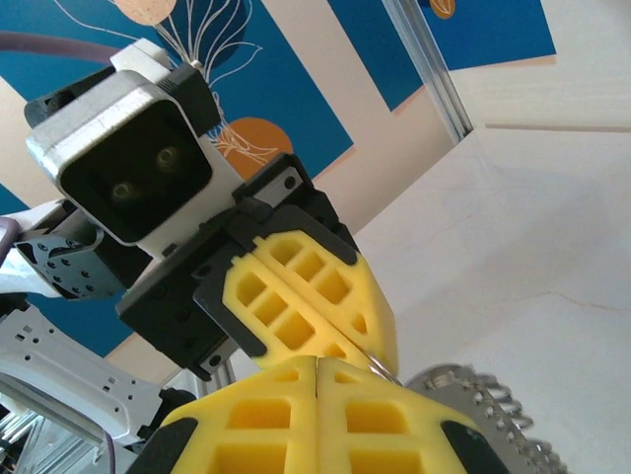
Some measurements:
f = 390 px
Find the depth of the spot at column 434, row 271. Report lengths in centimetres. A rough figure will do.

It's about 59 cm away.

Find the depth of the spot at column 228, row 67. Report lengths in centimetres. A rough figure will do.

It's about 70 cm away.

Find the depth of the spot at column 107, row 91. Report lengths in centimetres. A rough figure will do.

It's about 12 cm away.

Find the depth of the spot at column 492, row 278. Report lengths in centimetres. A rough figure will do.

It's about 51 cm away.

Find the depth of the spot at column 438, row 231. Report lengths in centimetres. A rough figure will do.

It's about 65 cm away.

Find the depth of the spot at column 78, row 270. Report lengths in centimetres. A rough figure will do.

It's about 25 cm away.

